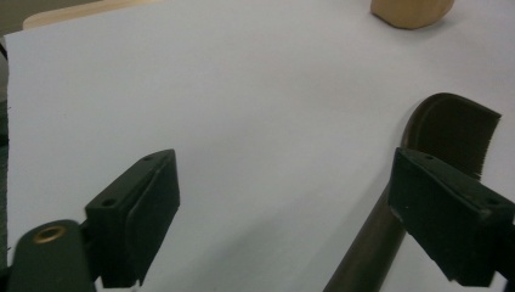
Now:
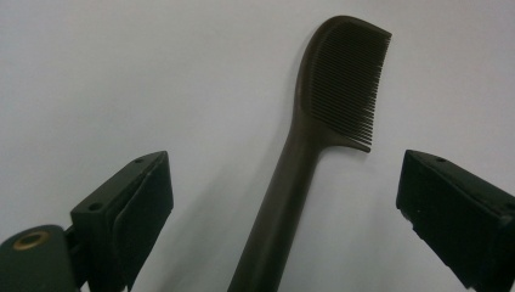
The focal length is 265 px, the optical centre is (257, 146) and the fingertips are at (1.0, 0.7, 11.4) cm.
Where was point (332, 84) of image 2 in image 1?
[437, 143]
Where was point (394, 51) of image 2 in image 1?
[504, 130]
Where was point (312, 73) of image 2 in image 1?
[418, 131]
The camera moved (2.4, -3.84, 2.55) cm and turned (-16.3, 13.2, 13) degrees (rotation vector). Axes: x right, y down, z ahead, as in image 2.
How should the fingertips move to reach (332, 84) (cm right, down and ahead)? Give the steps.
In image 1: (437, 143)
Lens distortion: small
Without the rotation = (437, 143) rotated by (16.3, -13.2, -13) degrees = (354, 38)
Disparity in y = 38 − 84 = -46 px
Pixels from centre = 38 − 146 = -108 px
Depth = (focal length × move down − pixels from centre × move ahead) ÷ disparity = (265 × (-3.84) − (-108) × 2.55) ÷ (-46) = (-1017.6 − (-275.4)) ÷ (-46) = -742.2 ÷ (-46) = 16.1 cm
Right of the camera = (x − centre x) × depth ÷ focal length = (332 − 257) × 16.1 ÷ 265 = 4.6 cm
Down from the camera = (y − centre y) × depth ÷ focal length = (84 − 146) × 16.1 ÷ 265 = -3.8 cm
From the fingertips = (right, down, depth) − fingertips = (4.6, -3.8, 16.1) − (1.0, 0.7, 11.4) = (3.6, -4.5, 4.7) cm
Would closing now pinch that exact spot? no
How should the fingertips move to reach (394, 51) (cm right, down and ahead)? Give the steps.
In image 1: (504, 130)
Lens distortion: small
Without the rotation = (504, 130) rotated by (16.3, -13.2, -13) degrees = (407, 15)
Disparity in y = 15 − 51 = -36 px
Pixels from centre = 15 − 146 = -131 px
Depth = (focal length × move down − pixels from centre × move ahead) ÷ disparity = (265 × (-3.84) − (-131) × 2.55) ÷ (-36) = (-1017.6 − (-334.05)) ÷ (-36) = -683.55 ÷ (-36) = 19.0 cm
Right of the camera = (x − centre x) × depth ÷ focal length = (394 − 257) × 19.0 ÷ 265 = 9.8 cm
Down from the camera = (y − centre y) × depth ÷ focal length = (51 − 146) × 19.0 ÷ 265 = -6.8 cm
From the fingertips = (right, down, depth) − fingertips = (9.8, -6.8, 19.0) − (1.0, 0.7, 11.4) = (8.8, -7.5, 7.6) cm
Would closing now pinch that exact spot? no
